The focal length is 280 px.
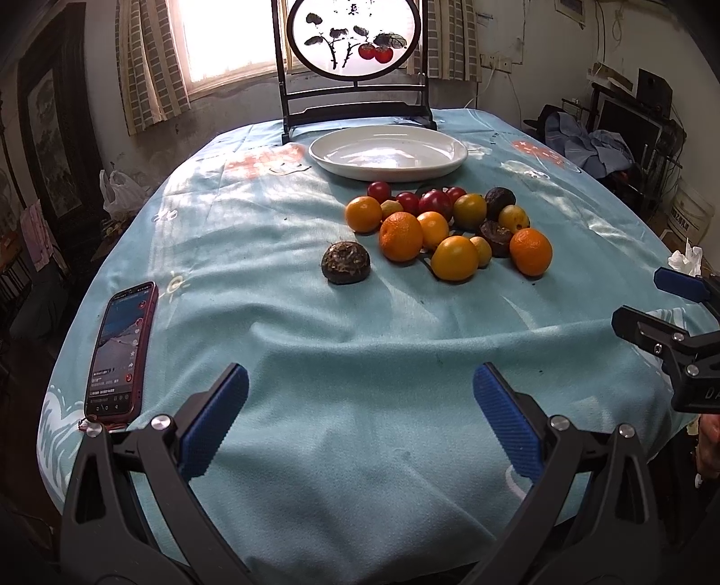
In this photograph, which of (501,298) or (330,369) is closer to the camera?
(330,369)

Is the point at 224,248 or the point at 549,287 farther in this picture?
the point at 224,248

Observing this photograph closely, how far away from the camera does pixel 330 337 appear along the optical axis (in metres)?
0.20

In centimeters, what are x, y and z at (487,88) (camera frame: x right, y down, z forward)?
(63.6, -98.4, 101.8)

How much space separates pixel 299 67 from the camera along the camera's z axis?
90.5cm

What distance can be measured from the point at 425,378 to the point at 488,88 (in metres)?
1.48

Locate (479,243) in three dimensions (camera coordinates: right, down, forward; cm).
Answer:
(10.9, -3.9, 23.5)

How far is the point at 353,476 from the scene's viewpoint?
0.401 feet

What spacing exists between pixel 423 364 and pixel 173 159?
58.68 inches

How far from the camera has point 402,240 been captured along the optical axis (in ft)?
0.77

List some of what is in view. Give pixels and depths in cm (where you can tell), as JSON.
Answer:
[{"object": "dark framed round screen", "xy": [356, 63], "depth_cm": 49.1}, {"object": "empty white oval plate", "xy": [388, 152], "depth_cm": 44.5}, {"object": "red phone", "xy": [122, 349]}]

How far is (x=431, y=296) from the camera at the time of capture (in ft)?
0.73

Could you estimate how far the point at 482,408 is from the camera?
99mm

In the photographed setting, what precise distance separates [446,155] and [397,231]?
28.7cm

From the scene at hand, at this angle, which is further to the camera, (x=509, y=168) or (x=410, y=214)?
(x=509, y=168)

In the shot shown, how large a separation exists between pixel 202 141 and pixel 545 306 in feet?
4.72

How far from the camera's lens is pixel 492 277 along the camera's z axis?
23.4cm

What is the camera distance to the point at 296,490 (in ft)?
0.38
